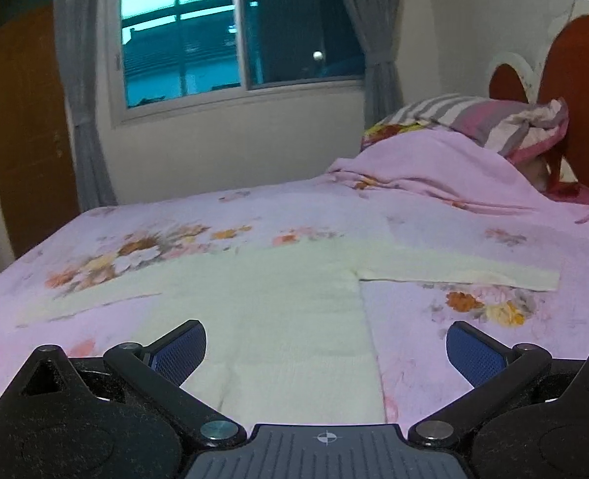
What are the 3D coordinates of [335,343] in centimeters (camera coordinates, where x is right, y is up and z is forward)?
(5.2, -13.6, 46.1)

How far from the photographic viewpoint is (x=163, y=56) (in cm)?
196.3

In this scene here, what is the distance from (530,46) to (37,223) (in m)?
2.946

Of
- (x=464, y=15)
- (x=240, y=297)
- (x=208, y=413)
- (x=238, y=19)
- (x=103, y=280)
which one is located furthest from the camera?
(x=238, y=19)

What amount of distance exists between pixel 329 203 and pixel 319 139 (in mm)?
1140

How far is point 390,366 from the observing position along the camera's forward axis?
40.4 cm

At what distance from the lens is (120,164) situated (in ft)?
6.736

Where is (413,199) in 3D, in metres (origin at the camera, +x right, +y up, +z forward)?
(0.317, 0.108, 0.935)

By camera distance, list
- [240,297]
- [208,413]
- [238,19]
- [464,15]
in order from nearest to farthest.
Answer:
[208,413], [240,297], [464,15], [238,19]

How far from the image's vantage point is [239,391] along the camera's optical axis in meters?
0.396

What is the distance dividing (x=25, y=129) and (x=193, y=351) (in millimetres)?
2622

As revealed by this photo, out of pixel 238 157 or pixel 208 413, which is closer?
pixel 208 413

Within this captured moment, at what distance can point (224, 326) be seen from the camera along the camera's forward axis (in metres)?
0.529

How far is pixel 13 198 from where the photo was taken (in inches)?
78.94

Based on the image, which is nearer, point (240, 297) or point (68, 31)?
point (240, 297)

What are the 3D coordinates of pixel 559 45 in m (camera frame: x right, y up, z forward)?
(0.852, 0.641, 0.830)

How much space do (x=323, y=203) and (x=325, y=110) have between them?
1180 mm

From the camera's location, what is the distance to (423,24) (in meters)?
1.869

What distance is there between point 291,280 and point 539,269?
458 millimetres

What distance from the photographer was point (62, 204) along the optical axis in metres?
2.047

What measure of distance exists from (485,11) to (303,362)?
172.9 cm

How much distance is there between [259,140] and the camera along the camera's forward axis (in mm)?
2079

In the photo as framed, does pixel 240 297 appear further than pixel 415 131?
No
